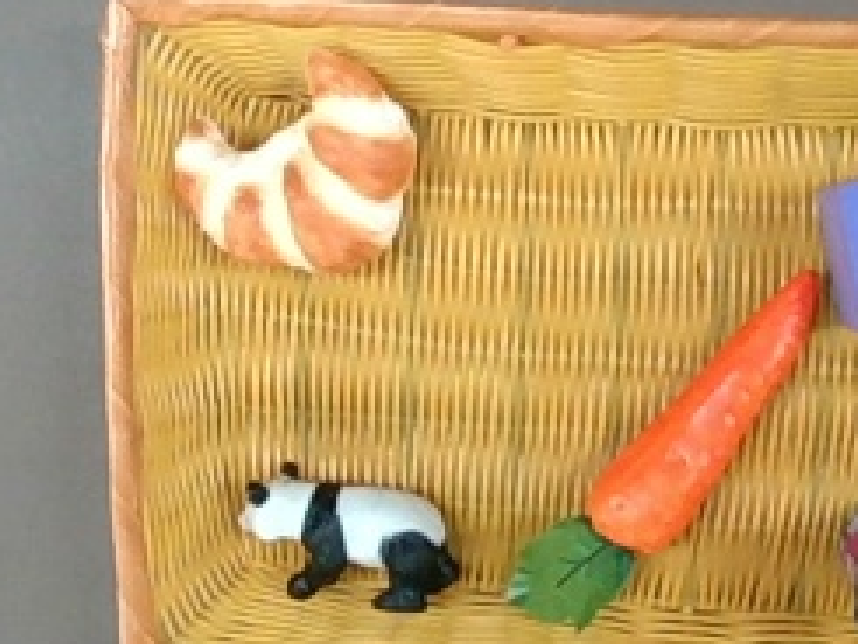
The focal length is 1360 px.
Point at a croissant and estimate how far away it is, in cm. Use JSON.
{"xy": [313, 197], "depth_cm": 55.5}
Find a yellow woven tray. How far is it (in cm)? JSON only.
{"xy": [625, 166], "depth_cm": 59.3}
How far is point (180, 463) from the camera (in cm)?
58.8
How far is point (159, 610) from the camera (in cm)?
58.0
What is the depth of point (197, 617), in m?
0.592
